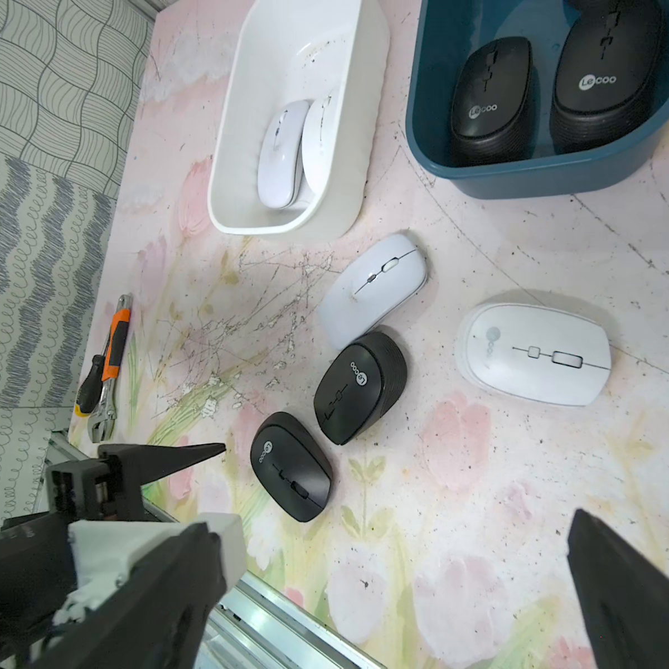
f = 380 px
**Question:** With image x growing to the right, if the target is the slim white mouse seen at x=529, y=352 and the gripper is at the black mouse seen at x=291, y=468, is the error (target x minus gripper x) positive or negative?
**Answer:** positive

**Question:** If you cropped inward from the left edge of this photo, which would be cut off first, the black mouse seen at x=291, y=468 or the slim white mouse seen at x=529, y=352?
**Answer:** the black mouse

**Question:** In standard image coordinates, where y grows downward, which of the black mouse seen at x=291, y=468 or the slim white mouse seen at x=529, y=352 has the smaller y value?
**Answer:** the slim white mouse

